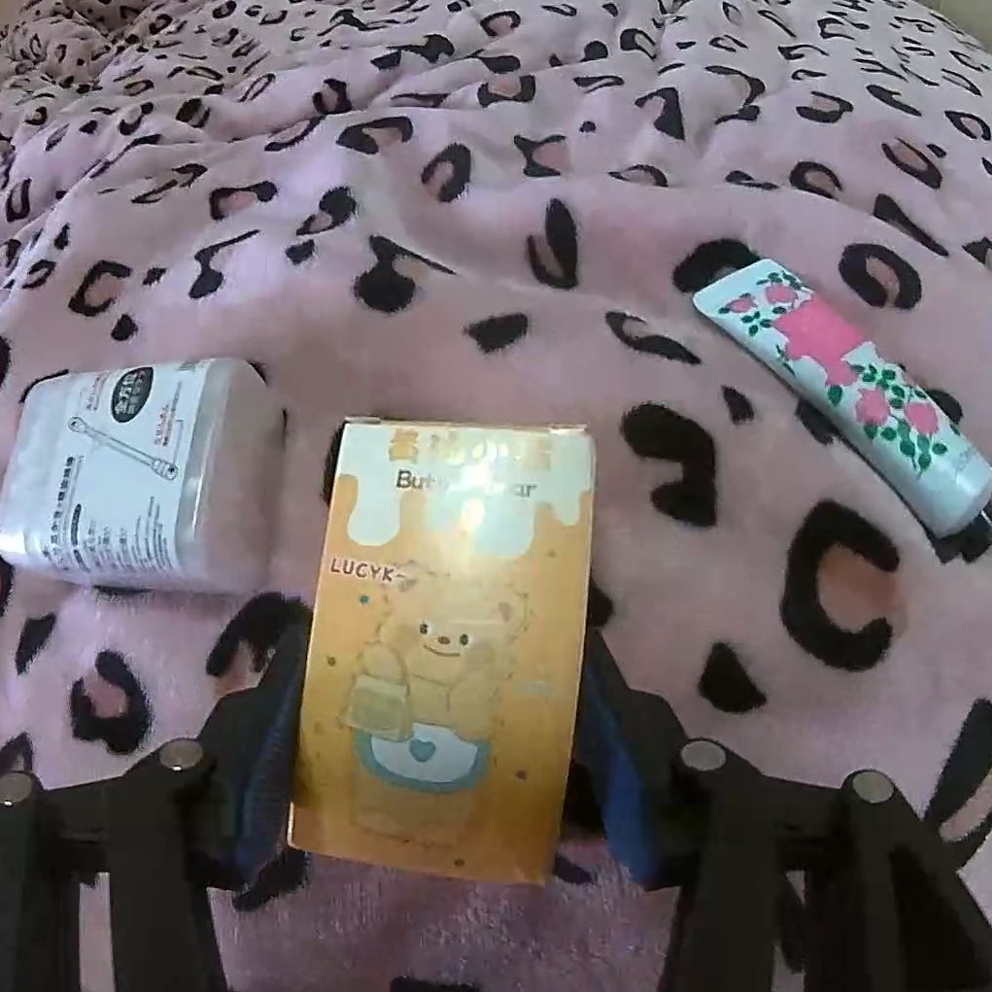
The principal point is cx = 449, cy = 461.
Question: Give the tube's coordinates in the camera frame, in centimetres, with axes x right, y down, z forward.
Answer: (9.5, -5.2, 15.2)

